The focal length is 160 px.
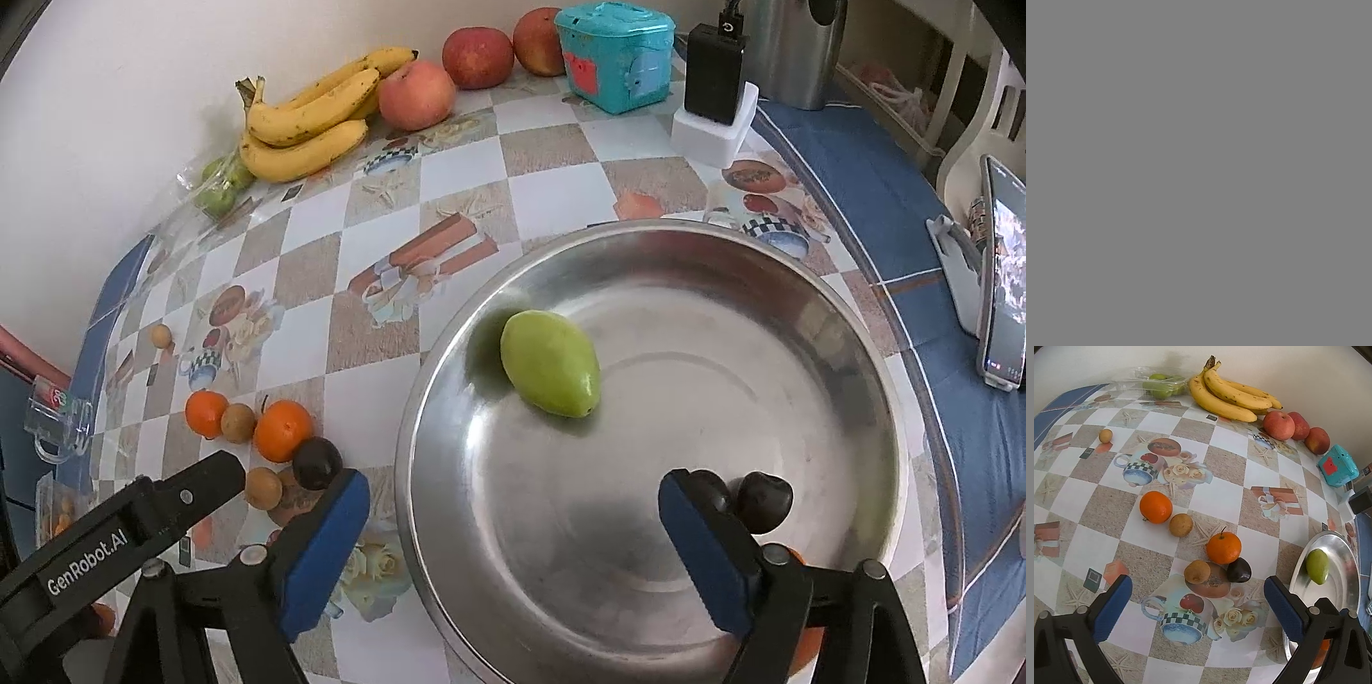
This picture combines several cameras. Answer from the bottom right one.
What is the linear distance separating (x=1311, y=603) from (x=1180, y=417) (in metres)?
0.391

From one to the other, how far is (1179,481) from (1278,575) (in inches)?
7.12

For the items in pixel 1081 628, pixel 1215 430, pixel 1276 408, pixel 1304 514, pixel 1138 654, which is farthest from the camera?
pixel 1276 408

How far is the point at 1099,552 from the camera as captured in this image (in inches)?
5.88

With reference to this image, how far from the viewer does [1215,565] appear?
173mm

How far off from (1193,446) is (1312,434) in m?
0.324

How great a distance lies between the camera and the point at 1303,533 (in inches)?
8.58

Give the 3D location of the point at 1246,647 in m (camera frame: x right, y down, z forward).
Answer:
(0.055, 0.156, 0.138)

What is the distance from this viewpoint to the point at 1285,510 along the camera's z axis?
22.5cm

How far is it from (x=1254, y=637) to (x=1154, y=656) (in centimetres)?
12.0

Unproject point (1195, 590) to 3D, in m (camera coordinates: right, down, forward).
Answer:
(-0.008, 0.080, 0.157)

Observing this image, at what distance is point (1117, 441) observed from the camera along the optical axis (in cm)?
21.6

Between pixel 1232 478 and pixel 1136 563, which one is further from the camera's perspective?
pixel 1232 478

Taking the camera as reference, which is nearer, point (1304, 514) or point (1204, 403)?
point (1304, 514)

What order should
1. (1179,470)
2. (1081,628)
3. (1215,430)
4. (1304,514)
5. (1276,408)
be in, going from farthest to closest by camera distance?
(1276,408) > (1215,430) > (1304,514) > (1179,470) > (1081,628)

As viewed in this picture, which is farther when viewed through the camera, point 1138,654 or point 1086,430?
point 1086,430

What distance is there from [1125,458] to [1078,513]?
0.103m

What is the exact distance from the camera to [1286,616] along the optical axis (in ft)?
0.226

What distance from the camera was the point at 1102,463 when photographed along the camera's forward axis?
0.194 meters

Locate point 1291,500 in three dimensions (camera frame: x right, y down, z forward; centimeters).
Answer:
(14.8, -2.8, 23.7)

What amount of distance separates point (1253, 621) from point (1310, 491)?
0.254 m

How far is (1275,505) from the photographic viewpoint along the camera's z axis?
22.4 cm

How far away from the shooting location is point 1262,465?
251 mm

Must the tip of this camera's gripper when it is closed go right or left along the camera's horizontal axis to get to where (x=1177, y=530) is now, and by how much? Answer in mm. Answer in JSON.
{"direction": "left", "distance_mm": 20}

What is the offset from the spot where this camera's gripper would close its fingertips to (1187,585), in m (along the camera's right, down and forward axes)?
(-0.011, 0.028, 0.031)

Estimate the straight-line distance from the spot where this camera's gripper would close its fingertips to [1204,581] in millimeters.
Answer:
31

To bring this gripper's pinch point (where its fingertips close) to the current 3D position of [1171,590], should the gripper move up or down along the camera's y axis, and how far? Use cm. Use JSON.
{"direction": "down", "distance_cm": 3.3}
